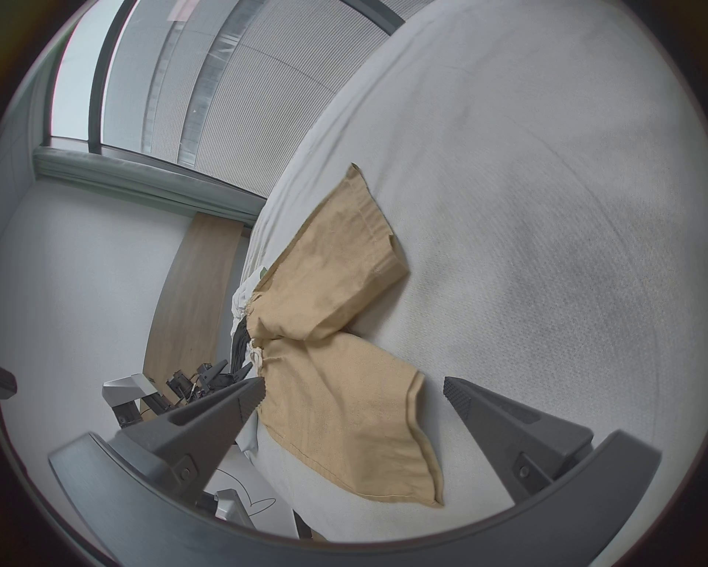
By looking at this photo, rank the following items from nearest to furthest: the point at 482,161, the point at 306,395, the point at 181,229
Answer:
the point at 482,161
the point at 306,395
the point at 181,229

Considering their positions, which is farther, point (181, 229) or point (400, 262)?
point (181, 229)

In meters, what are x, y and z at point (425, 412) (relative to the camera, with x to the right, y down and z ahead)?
(0.051, 0.091, 0.115)

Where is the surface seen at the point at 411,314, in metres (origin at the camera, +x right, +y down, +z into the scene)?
(0.046, 0.023, 0.146)

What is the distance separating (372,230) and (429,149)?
0.11 m

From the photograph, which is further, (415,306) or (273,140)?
(273,140)

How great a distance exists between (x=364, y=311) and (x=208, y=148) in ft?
5.08

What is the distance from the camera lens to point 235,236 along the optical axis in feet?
4.20

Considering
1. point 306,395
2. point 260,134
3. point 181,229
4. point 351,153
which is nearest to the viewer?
point 306,395

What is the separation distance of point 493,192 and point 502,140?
0.178 feet

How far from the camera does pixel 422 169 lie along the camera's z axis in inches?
6.57

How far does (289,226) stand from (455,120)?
458mm

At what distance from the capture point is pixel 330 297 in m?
0.20

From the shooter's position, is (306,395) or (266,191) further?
(266,191)

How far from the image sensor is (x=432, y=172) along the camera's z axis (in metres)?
0.16

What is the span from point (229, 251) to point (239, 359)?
962 mm

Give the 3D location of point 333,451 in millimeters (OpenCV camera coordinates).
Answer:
(-23, 192, 175)

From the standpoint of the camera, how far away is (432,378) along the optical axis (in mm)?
119

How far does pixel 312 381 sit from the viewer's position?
0.23 m

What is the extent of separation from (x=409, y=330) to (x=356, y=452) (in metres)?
0.12

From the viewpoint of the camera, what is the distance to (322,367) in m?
0.19

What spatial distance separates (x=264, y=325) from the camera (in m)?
0.29

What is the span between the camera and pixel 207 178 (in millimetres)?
1055
